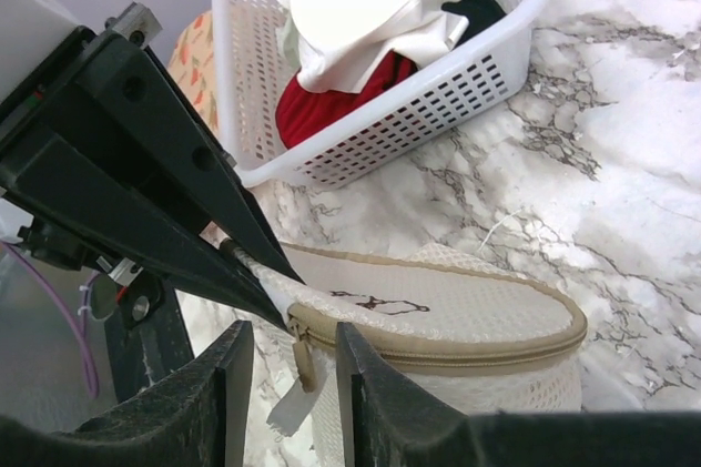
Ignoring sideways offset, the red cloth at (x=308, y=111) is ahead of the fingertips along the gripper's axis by 11.6 inches.
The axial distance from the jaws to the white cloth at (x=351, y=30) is 11.7 inches.
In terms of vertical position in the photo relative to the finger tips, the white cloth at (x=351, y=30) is further up.
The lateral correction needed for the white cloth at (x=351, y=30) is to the right.
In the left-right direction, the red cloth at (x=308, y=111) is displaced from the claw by 0.2 inches right.
